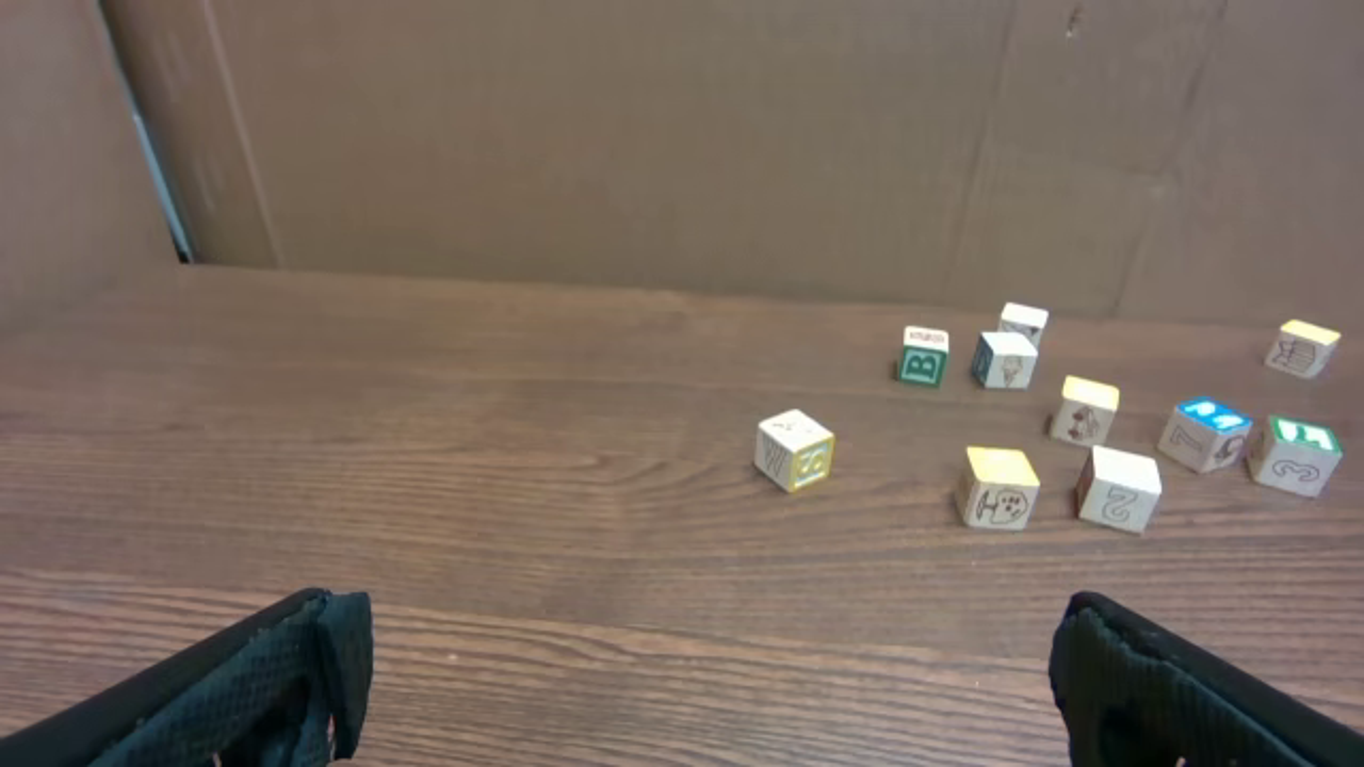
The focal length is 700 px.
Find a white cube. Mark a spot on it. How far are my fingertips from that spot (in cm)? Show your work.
Where the fingertips would meet: at (677, 629), depth ≈ 9.5 cm
White cube: at (1119, 478), depth ≈ 35.2 cm
Forward = object depth - fingertip depth = 35.2 - 9.5 = 25.7 cm
Right of the fingertips ≈ 22.4 cm
Down from the fingertips ≈ 1.4 cm
Straight-line distance = √(forward² + right² + down²) = √(25.7² + 22.4² + 1.4²) = 34.1 cm
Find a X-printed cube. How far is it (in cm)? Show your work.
Location: (1205, 435)
Edges: (1190, 468), (1220, 403)
Span in pixels = √((1220 - 1190)² + (468 - 403)²) = 72 px
Real span ≈ 4.3 cm
Distance = focal length × real span / span in pixels = 700 × 4.3 / 72 = 41.8 cm
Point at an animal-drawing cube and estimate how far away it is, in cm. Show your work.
Location: (996, 491)
Edges: (993, 529), (1001, 450)
Span in pixels = √((1001 - 993)² + (529 - 450)²) = 79 px
Real span ≈ 4.1 cm
Distance = focal length × real span / span in pixels = 700 × 4.1 / 79 = 36.3 cm
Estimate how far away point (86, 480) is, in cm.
37.8
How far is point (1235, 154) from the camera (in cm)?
52.7
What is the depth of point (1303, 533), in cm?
36.2
